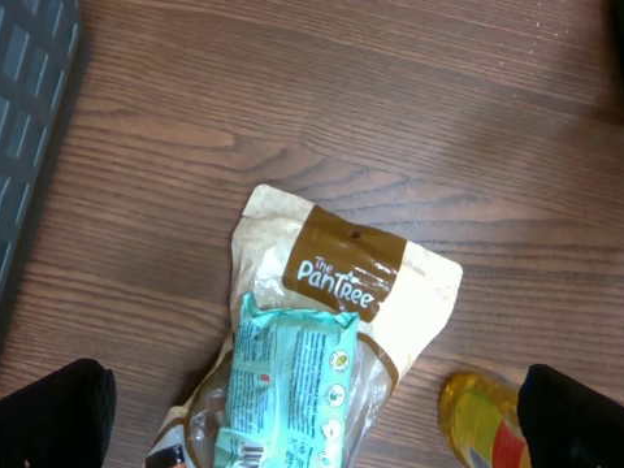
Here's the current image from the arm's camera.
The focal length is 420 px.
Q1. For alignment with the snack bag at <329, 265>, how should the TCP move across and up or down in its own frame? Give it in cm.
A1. The sideways and vertical offset from the gripper's axis to the snack bag at <329, 265> is 1.3 cm to the right and 6.4 cm down.

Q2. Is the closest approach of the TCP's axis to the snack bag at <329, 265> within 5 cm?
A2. No.

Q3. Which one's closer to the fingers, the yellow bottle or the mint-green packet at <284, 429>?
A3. Of the two candidates, the yellow bottle and the mint-green packet, the one nearest the TCP is the mint-green packet.

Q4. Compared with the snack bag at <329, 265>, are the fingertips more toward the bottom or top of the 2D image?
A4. The fingertips are closer to the bottom edge than the snack bag at <329, 265>.

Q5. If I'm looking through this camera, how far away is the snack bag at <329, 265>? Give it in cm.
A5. From where the picture was taken, the snack bag at <329, 265> is about 27.0 cm away.

